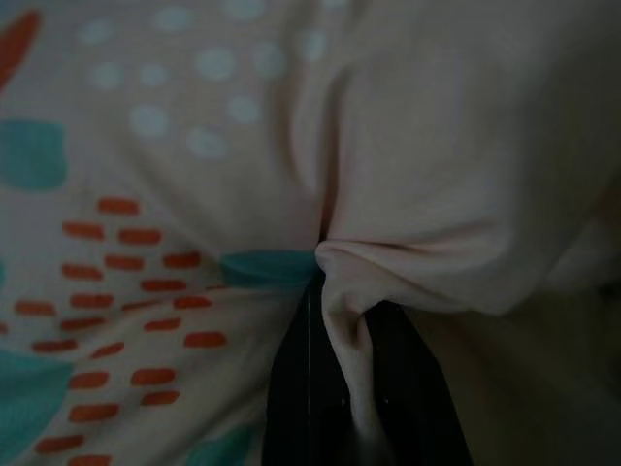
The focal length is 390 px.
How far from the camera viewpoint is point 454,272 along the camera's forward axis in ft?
0.230

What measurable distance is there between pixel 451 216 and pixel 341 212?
22mm

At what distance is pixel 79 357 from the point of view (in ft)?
0.280

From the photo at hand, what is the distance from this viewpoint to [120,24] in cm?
6.9

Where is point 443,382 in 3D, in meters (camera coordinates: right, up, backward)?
(0.024, -0.027, -0.068)

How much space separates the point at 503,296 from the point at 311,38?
59 millimetres

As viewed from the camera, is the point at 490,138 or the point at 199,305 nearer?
the point at 490,138

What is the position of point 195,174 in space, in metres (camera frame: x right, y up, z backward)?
(-0.020, 0.010, -0.072)

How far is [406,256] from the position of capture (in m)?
0.074

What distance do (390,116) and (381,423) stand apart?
0.053 metres

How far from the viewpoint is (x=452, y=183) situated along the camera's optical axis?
6.5 cm

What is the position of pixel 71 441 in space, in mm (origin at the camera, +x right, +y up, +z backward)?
(-49, -45, -82)

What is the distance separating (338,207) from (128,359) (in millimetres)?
55

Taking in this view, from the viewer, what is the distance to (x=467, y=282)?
72 millimetres

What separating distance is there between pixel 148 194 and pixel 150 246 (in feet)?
0.038

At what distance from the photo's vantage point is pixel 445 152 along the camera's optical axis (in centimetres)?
6.4

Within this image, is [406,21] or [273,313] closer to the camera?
[406,21]

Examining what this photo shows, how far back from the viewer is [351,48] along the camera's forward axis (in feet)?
0.220

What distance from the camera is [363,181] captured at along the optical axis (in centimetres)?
7.3
